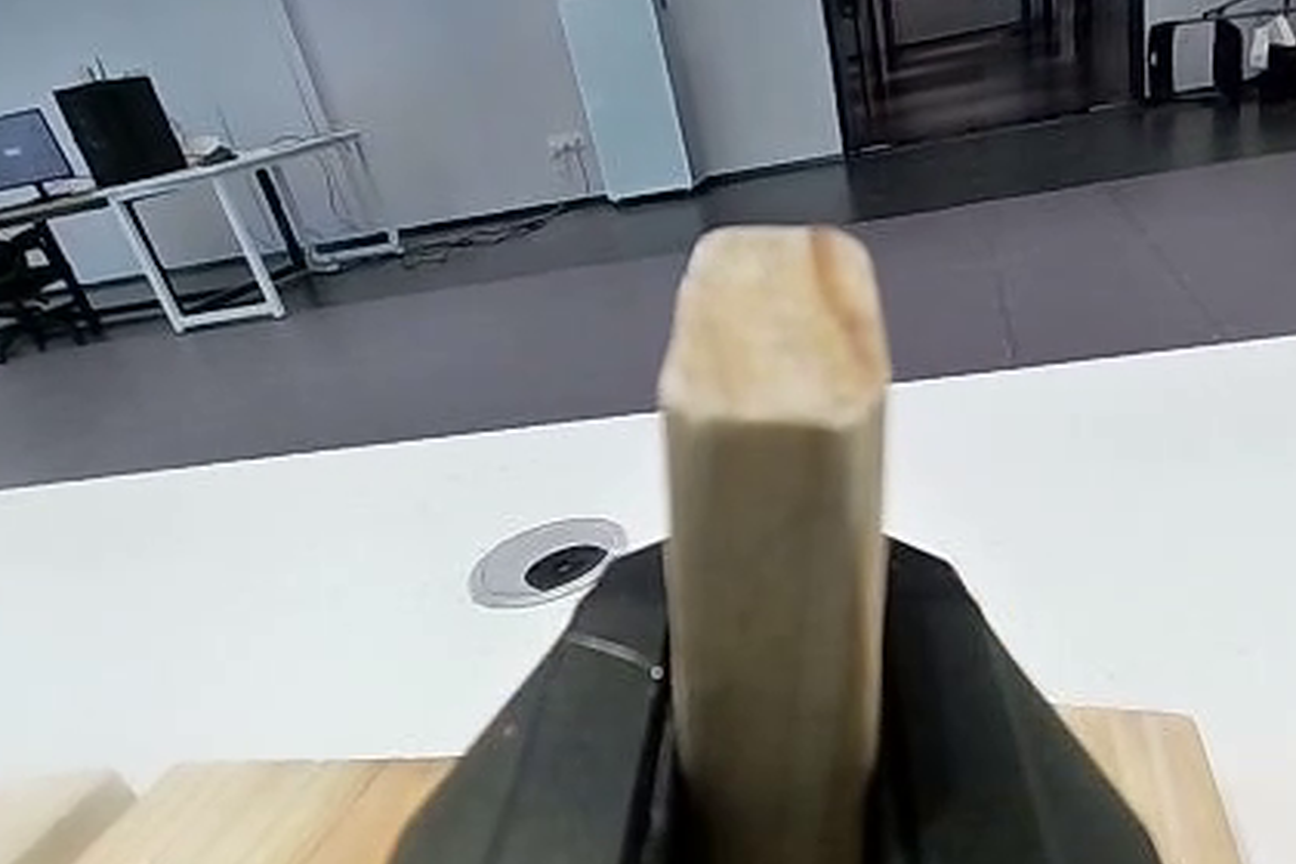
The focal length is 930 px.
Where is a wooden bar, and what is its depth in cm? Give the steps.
Pixel: (776, 498)
Endpoints: (674, 701), (877, 701)
Apparent size = 877 - 674 = 203 px
Actual size ≈ 1.3 cm
Distance from the camera = focal length · actual size / apparent size = 930 · 1.3 / 203 = 6.0 cm
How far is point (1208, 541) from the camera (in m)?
0.250
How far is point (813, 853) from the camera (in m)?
0.065
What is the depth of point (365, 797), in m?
0.174
